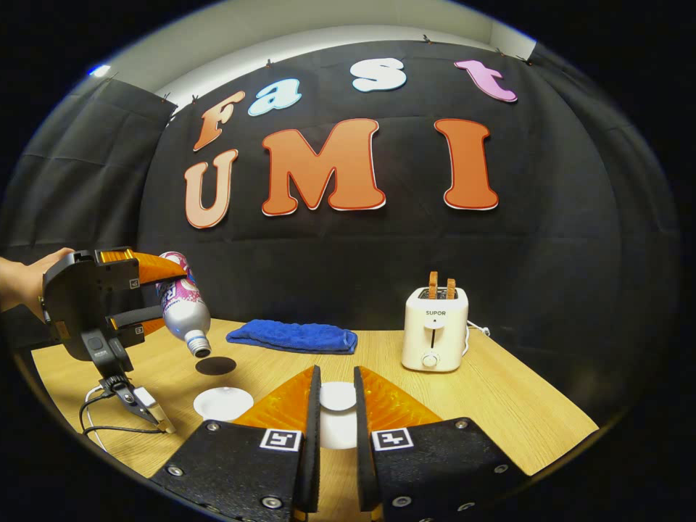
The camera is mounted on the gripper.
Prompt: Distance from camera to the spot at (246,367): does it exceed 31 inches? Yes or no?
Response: No.

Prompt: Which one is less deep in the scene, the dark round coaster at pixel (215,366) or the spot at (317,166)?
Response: The dark round coaster at pixel (215,366).

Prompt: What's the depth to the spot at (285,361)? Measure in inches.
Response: Approx. 18.8 inches.

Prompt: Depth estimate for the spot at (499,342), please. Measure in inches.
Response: Approx. 20.8 inches.

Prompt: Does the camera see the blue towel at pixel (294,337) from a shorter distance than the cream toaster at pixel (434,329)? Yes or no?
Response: No.

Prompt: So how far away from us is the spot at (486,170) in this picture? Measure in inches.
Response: Approx. 18.8 inches.

